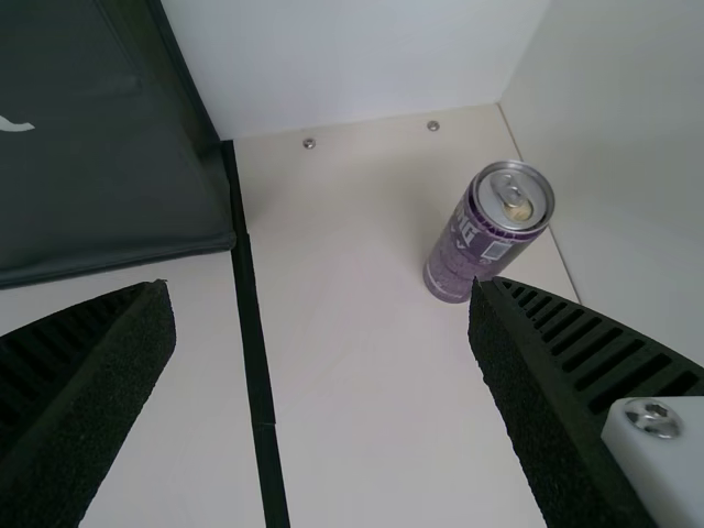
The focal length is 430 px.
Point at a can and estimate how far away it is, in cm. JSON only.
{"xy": [504, 209], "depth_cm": 27.1}
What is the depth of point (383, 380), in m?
0.375
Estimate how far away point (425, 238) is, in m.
0.427
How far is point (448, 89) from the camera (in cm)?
45.6
